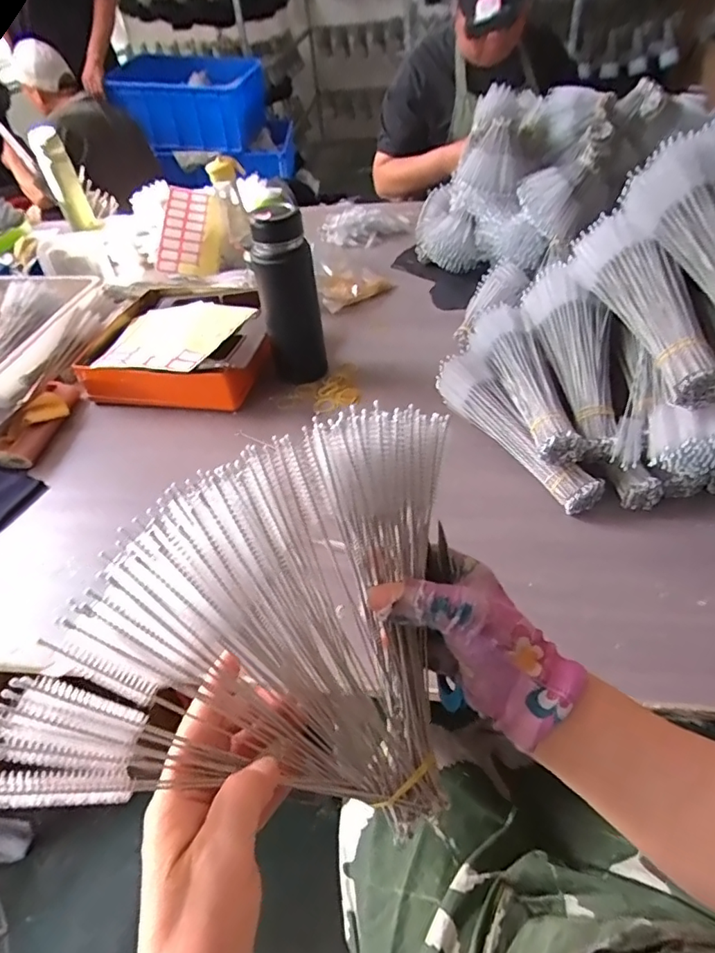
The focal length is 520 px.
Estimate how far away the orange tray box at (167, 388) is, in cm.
83.7
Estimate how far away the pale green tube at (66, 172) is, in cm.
122.9
